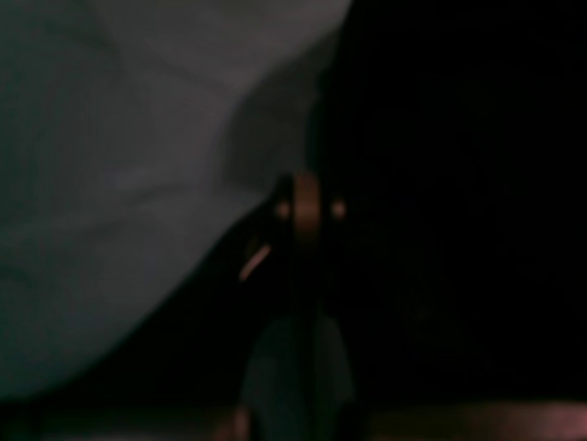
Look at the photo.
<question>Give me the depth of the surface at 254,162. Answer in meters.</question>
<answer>0.120</answer>
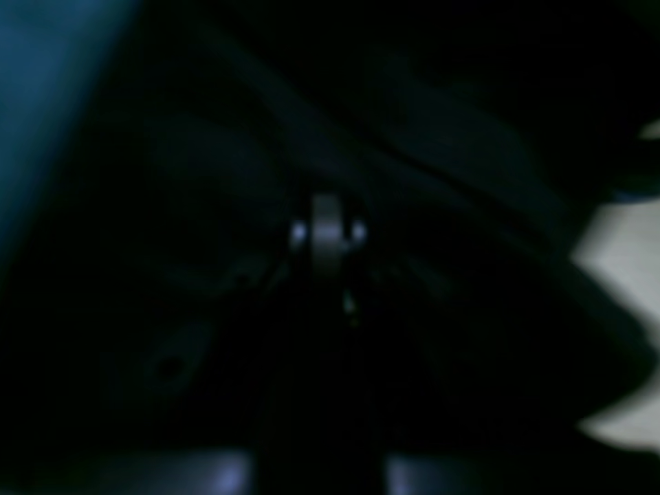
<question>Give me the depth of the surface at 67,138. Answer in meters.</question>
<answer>0.137</answer>
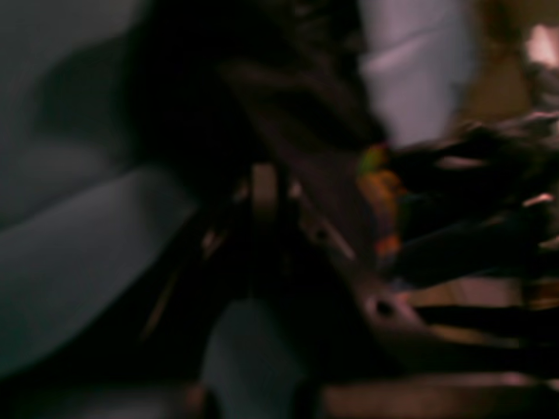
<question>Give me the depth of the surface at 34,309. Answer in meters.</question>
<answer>0.109</answer>
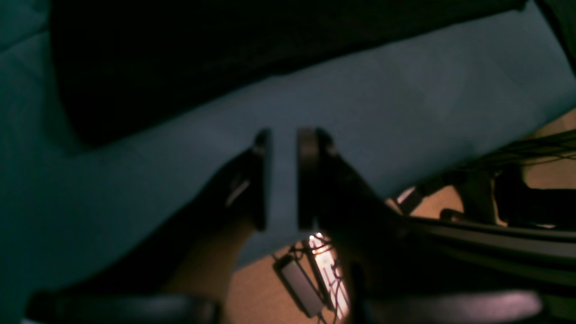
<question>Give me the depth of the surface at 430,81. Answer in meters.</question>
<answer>0.194</answer>
